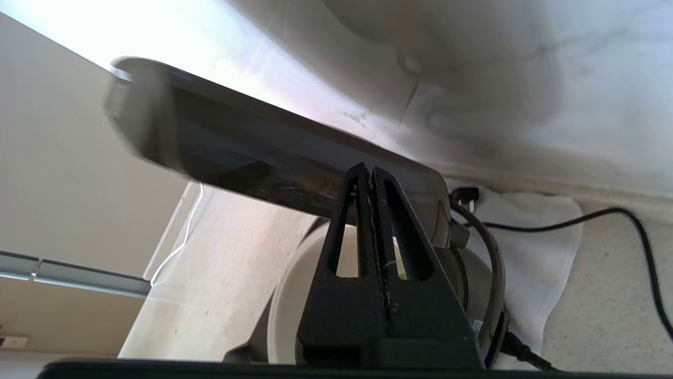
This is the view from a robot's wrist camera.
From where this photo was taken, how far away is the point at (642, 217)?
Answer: Close to 351 millimetres.
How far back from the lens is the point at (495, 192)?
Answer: The point at (495, 192) sits about 435 millimetres away.
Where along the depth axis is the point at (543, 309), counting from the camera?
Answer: 372 millimetres, roughly.
